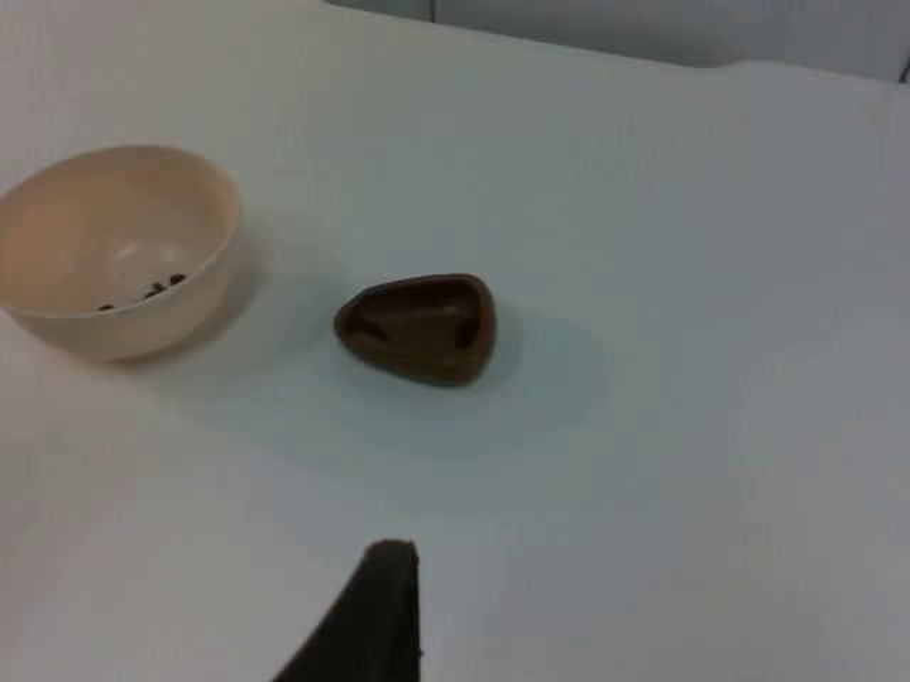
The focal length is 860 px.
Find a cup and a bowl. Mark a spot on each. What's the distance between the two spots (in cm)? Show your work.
Cup: at (427, 361), depth ~ 48.2 cm
Bowl: at (87, 233), depth ~ 54.6 cm
Offset in the image plane ~ 22.8 cm
Depth offset = 54.6 - 48.2 = 6.4 cm
Distance = sqrt(offset in the image plane**2 + depth offset**2) = sqrt(22.8**2 + 6.4**2) = 23.7 cm
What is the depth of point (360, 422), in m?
0.480
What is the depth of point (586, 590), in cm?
41.2
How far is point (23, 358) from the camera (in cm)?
51.6
